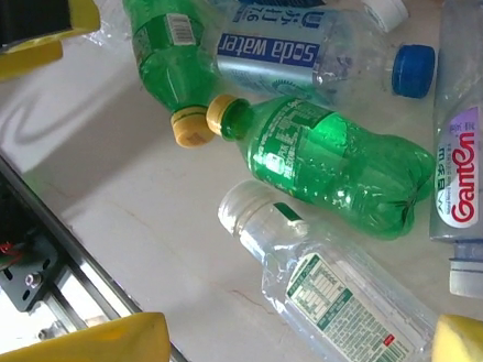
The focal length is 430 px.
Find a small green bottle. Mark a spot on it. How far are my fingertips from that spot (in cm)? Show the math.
Where the fingertips would meet: pixel (301, 335), depth ≈ 9.4 cm
Small green bottle: pixel (176, 73), depth ≈ 32.2 cm
Ahead = object depth - fingertip depth = 32.2 - 9.4 = 22.8 cm
Right of the fingertips ≈ -9.0 cm
Down from the fingertips ≈ -11.4 cm
Distance = sqrt(ahead^2 + right^2 + down^2) = sqrt(22.8^2 + (-9.0)^2 + (-11.4)^2) = 27.0 cm
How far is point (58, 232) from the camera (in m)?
0.409
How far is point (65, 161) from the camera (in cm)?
42.5
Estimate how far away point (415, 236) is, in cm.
27.7
